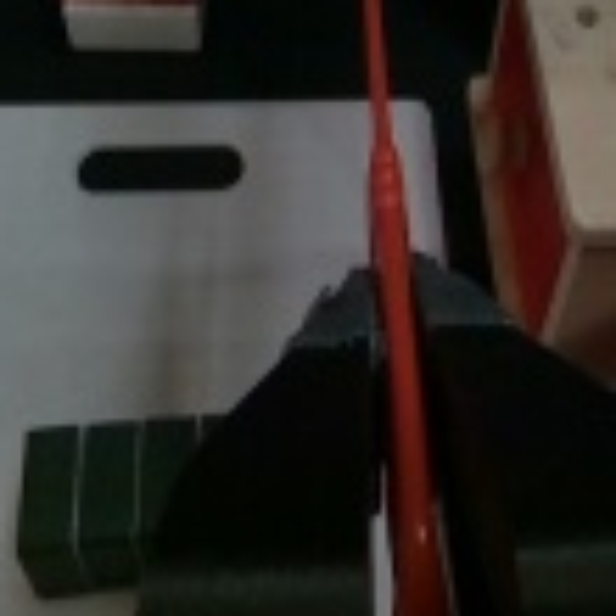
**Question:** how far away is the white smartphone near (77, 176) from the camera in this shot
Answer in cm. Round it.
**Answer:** Not in frame.

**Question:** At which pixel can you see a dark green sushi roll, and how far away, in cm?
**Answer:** (114, 501), 33 centimetres

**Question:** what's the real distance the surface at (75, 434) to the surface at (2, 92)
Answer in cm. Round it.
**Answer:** 18 centimetres.

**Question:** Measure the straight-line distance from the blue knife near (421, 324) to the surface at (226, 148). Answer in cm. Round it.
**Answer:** No blue knife in this image.

